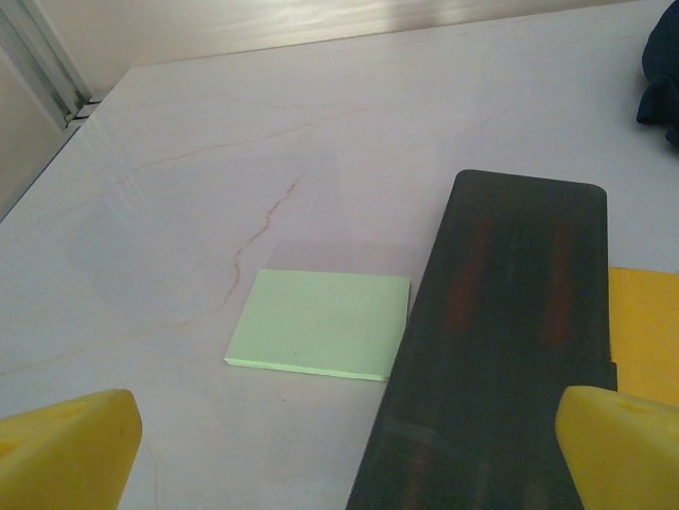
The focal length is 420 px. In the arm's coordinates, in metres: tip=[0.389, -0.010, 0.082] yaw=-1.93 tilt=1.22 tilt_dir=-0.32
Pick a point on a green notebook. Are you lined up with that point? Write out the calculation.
Green notebook: pixel (310, 323)
Going straight down, the gripper lands at: (364, 474)
Offset right in the picture ≈ -0.024 m
Offset up in the picture ≈ 0.071 m
Picture right, in the arm's axes = (cos(yaw), sin(yaw)) = (cos(-1.93), sin(-1.93)) = (-0.352, -0.936)
Picture up, in the arm's axes = (-sin(yaw), cos(yaw)) = (0.936, -0.352)
Move = offset right × picture right + offset up × picture up = -0.024 × (-0.352, -0.936) + 0.071 × (0.936, -0.352) = (0.075, -0.003) m
New position = tip + move = (0.389, -0.010) + (0.075, -0.003) = (0.464, -0.013) m
Distance to move = √(0.075² + (-0.003)²) = 0.075 m
Lined up (within 0.02 m)? 0.075 ≥ 0.02, so no
